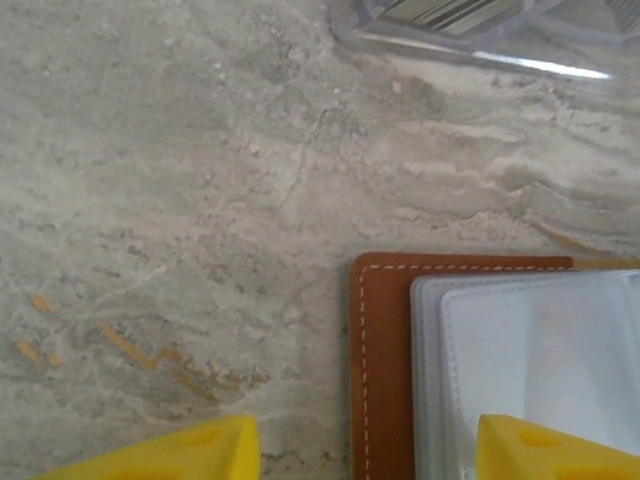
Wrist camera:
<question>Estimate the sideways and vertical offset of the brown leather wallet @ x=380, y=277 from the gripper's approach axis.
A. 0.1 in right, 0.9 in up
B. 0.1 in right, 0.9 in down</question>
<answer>A.</answer>
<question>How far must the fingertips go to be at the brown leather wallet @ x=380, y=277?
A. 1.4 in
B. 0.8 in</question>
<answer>A.</answer>
